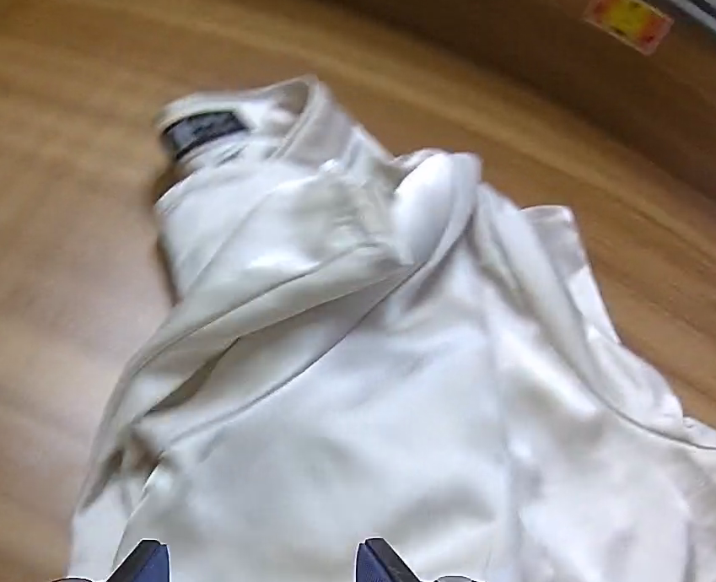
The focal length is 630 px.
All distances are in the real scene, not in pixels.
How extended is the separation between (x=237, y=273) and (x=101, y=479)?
10.7cm

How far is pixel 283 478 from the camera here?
25.0 cm

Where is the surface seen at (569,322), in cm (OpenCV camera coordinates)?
(12.5, 1.5, 35.4)

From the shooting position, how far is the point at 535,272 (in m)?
0.36

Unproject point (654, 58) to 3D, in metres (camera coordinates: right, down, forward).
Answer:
(0.236, -0.190, 0.428)

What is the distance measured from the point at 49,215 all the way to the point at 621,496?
1.148ft

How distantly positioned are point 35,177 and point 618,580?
38.8 cm

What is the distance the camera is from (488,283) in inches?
14.11

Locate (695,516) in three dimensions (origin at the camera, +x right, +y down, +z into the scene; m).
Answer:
(0.213, 0.126, 0.326)

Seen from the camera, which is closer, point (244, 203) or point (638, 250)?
point (244, 203)

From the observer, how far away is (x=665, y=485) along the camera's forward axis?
1.075ft

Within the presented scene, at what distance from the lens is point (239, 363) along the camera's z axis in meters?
0.27

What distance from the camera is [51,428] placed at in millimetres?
240

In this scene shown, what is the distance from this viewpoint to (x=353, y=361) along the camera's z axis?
11.53 inches

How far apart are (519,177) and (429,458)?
0.25 m

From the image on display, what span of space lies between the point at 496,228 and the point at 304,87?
5.68 inches

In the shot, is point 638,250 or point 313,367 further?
point 638,250

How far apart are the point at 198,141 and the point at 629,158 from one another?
0.37m

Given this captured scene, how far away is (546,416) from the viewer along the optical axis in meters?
0.32

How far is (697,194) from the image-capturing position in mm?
505

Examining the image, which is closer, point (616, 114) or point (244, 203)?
point (244, 203)
